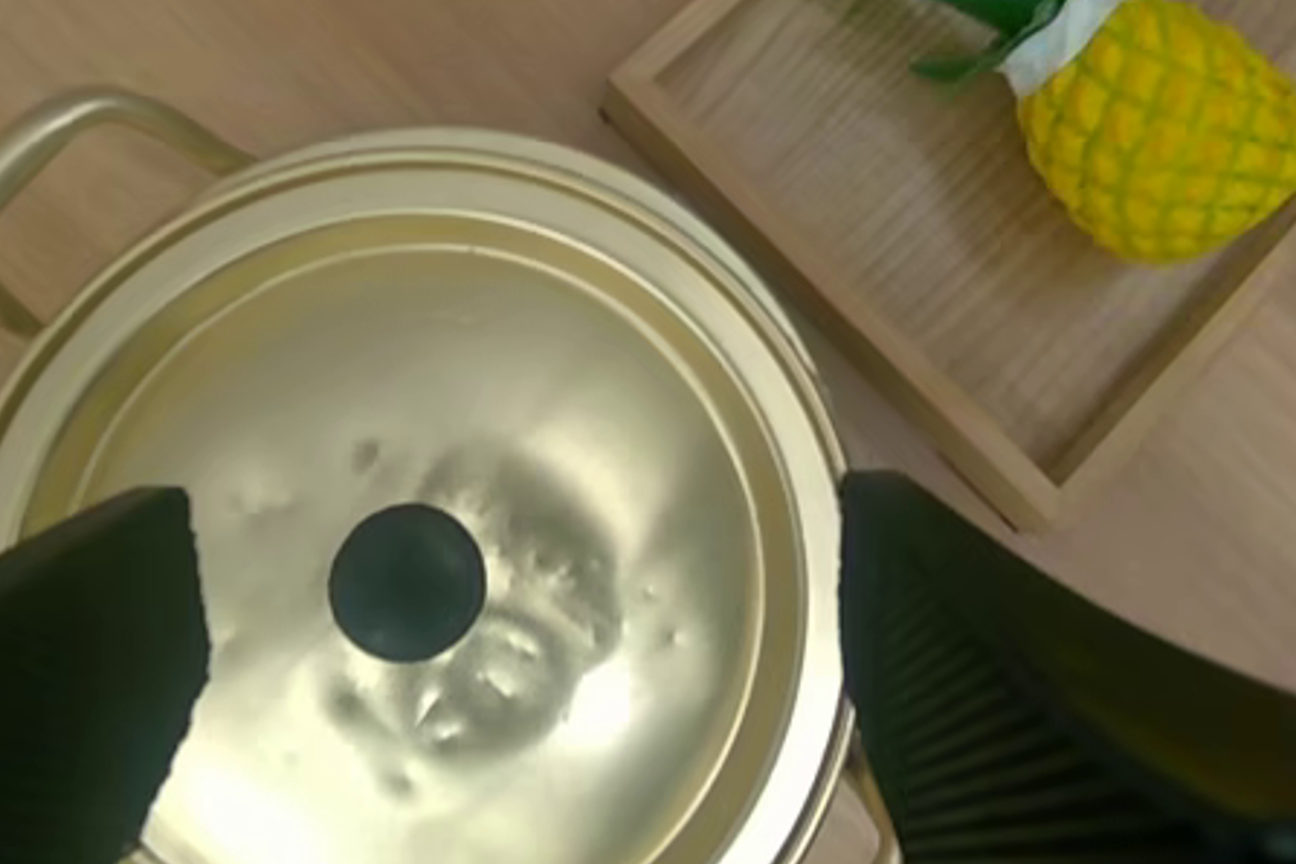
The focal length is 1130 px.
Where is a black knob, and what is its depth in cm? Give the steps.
Position in the image: (404, 581)
Opposite edges: (351, 641), (464, 528)
Size in pixels = √((464 - 351)² + (641 - 528)²) = 160 px
True size ≈ 2.7 cm
Distance from the camera = focal length × true size / size in pixels = 1130 × 2.7 / 160 = 19.1 cm
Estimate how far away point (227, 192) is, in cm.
21.7
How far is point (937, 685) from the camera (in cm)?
8.9
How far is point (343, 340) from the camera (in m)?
0.22
